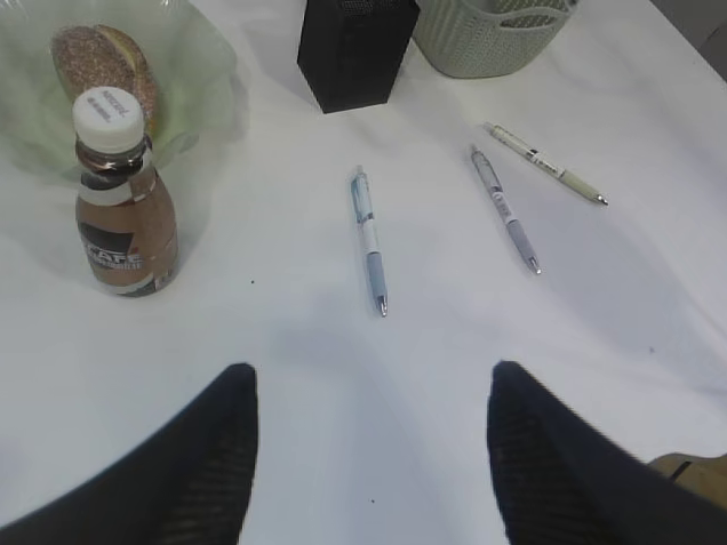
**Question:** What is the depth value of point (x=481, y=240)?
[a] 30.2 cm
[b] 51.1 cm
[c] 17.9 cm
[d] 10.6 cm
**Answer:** b

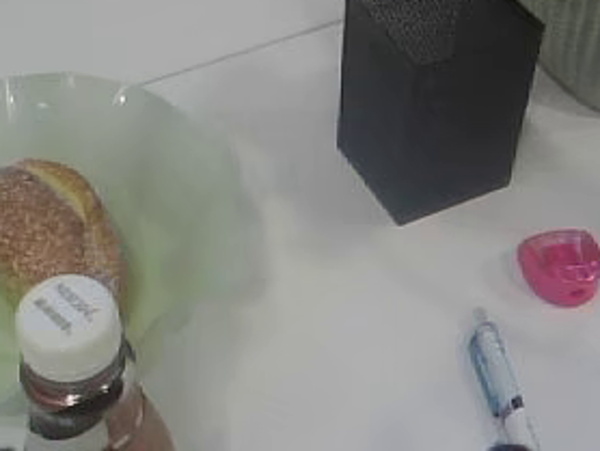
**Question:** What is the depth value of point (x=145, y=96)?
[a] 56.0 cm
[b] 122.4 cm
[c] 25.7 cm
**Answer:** a

